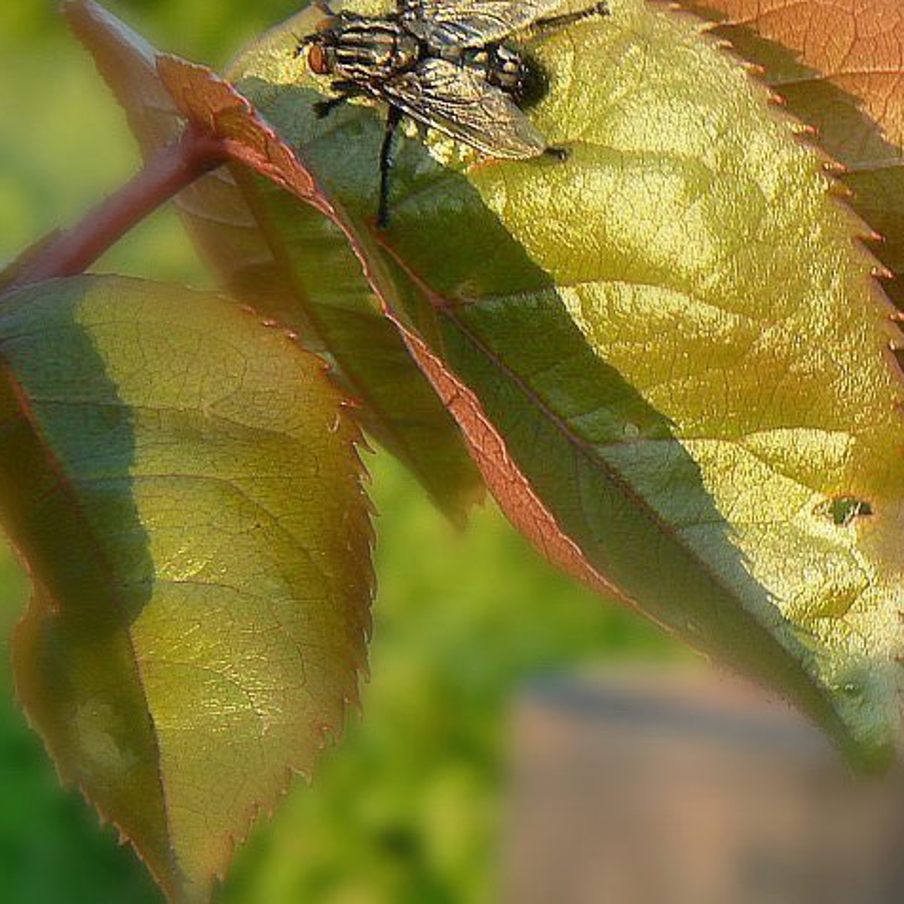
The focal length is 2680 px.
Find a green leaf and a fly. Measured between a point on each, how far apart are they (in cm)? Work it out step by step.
Green leaf: at (650, 337), depth: about 11.0 cm
Fly: at (447, 61), depth: about 12.6 cm
Offset in the image plane: about 1.6 cm
Depth offset = 12.6 - 11.0 = 1.6 cm
Straight-line distance = sqrt(offset in the image plane^2 + depth offset^2) = sqrt(1.6^2 + 1.6^2) = 2.3 cm
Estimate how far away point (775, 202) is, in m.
0.11
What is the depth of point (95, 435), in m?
0.11
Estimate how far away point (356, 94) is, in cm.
11.8
